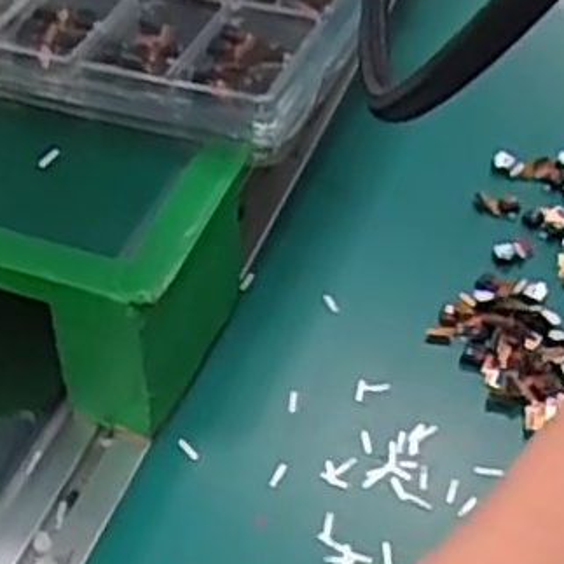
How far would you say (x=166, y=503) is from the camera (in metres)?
0.424

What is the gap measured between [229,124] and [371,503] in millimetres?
159

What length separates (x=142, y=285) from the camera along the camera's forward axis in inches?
15.13

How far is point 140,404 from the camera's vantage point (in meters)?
0.427

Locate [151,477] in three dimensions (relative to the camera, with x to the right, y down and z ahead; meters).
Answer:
(-0.052, 0.078, 0.433)

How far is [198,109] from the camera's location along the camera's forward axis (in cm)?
44.0

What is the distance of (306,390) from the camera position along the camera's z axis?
46.9cm

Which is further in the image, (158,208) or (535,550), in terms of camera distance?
(158,208)

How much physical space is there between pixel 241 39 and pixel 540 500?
255 mm

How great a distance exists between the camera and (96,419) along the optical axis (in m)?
0.449

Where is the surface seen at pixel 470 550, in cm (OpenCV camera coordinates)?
(4.8, 7.0, 28.6)

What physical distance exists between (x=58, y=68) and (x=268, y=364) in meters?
0.154

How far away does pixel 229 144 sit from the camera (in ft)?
1.438

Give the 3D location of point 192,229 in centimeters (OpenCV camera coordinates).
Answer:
(-3.3, -1.9, 40.5)

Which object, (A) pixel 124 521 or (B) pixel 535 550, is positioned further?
(A) pixel 124 521

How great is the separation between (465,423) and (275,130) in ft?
0.471

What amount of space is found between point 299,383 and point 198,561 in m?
0.097

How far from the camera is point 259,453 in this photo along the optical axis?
444 millimetres

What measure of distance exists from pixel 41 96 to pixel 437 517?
23.7 centimetres

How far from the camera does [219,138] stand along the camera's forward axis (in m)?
0.440
